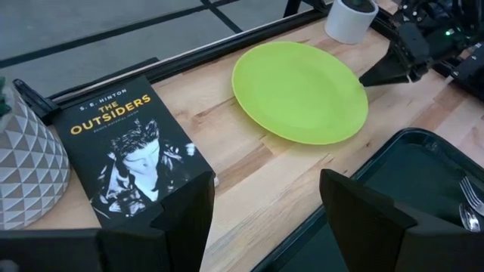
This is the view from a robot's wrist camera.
### Do we move right or left to line up with the spoon?
right

### Do we move right or left to line up with the fork?
right

### Do we move right or left to line up with the plate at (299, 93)?
right

### Do we move right or left to line up with the book?
left

